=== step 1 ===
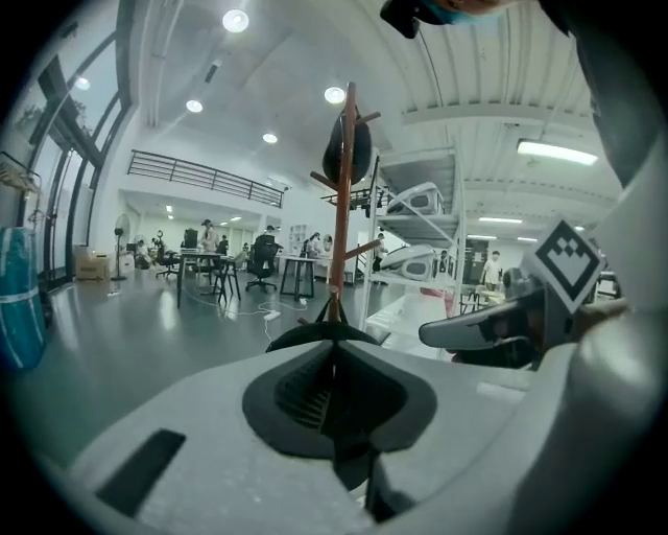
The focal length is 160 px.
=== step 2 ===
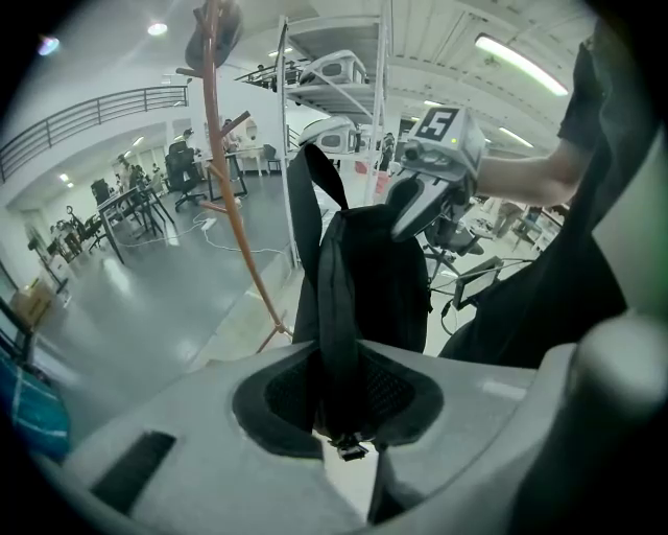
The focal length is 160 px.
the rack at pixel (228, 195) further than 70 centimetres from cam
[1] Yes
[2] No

2

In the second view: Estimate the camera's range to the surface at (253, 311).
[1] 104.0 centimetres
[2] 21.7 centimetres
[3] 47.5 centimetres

1

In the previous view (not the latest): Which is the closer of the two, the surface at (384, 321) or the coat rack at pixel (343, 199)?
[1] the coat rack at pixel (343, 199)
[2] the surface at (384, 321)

1

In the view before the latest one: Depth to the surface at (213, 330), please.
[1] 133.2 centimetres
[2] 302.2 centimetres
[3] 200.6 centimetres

1

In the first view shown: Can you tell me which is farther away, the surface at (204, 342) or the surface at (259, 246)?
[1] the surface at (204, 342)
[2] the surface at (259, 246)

2

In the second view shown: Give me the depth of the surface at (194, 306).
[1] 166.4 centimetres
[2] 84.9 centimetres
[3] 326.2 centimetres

2

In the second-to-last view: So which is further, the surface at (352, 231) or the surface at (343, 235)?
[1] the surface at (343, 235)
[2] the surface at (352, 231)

2

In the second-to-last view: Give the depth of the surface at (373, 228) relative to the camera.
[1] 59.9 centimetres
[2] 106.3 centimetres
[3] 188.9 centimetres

2

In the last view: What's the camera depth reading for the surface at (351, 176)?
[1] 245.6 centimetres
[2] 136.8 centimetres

1

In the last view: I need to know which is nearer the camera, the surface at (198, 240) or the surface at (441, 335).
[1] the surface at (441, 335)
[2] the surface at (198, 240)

1

